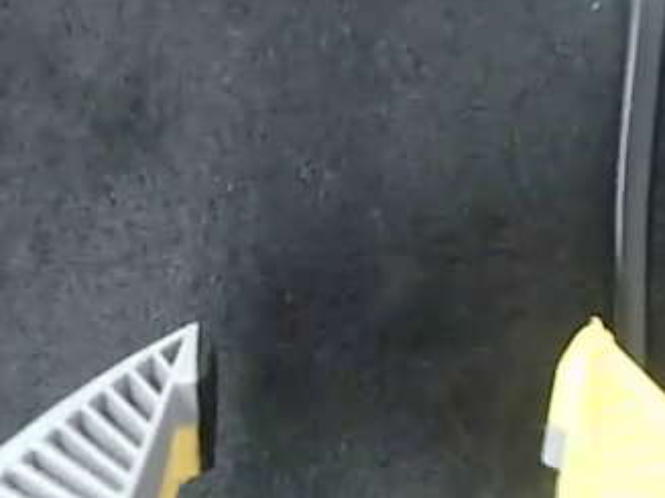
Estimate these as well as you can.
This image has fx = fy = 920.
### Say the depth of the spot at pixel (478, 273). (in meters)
About 0.131 m

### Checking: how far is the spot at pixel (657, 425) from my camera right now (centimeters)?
About 10.6 cm

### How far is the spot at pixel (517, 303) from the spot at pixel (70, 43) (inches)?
About 2.9 in

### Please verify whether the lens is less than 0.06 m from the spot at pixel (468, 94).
Nope

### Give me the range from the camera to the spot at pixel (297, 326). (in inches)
About 5.3 in

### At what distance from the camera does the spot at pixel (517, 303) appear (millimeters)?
About 131 mm

